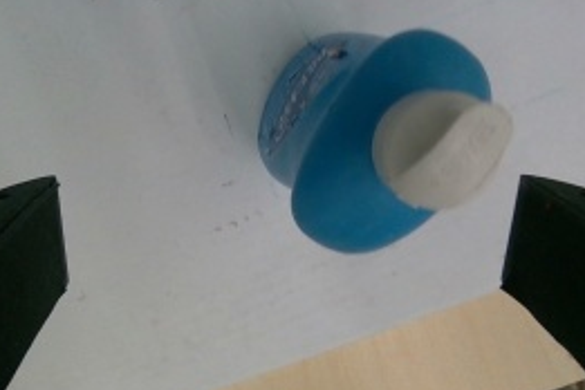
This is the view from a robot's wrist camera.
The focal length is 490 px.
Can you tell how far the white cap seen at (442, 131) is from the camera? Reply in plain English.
I'd estimate 12.3 centimetres.
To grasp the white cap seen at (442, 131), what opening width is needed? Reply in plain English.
Around 3.2 centimetres across.
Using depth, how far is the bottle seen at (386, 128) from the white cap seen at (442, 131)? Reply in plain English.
Estimated: 1.7 centimetres.
